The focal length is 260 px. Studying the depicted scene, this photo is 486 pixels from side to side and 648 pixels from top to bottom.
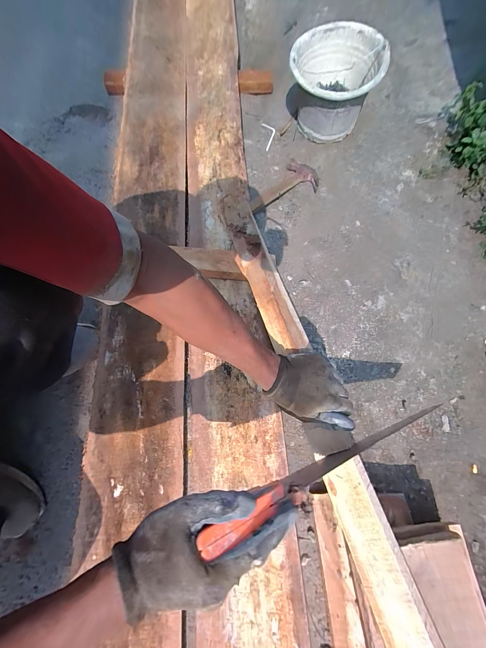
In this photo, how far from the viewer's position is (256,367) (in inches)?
14.72

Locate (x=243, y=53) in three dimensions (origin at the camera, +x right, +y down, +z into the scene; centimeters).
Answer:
(0.1, -97.1, 94.5)

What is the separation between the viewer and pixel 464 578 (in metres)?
0.370

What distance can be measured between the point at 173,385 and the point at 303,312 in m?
0.338

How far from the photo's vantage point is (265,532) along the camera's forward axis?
0.771 feet

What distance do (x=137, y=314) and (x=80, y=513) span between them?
376mm

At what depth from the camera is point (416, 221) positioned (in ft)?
2.256

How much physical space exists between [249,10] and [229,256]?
1146 mm

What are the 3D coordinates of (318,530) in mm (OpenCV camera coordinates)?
(134, 368, 470)

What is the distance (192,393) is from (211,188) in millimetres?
513

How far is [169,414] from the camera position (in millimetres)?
517

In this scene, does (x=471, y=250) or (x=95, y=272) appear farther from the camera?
(x=471, y=250)

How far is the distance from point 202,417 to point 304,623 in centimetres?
35.4

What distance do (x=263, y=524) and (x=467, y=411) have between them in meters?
0.524

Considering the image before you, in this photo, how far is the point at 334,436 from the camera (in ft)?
1.336

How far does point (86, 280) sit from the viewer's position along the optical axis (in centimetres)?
22.8

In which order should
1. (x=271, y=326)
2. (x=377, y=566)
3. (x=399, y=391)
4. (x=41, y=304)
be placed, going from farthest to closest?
(x=399, y=391), (x=271, y=326), (x=377, y=566), (x=41, y=304)

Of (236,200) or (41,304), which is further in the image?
(236,200)

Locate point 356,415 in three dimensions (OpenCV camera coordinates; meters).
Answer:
(0.237, 0.191, 0.548)

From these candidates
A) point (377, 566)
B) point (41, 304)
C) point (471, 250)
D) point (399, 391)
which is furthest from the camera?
point (471, 250)

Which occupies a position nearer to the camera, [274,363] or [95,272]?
[95,272]

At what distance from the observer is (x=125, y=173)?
2.293 feet

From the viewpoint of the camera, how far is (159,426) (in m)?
0.509
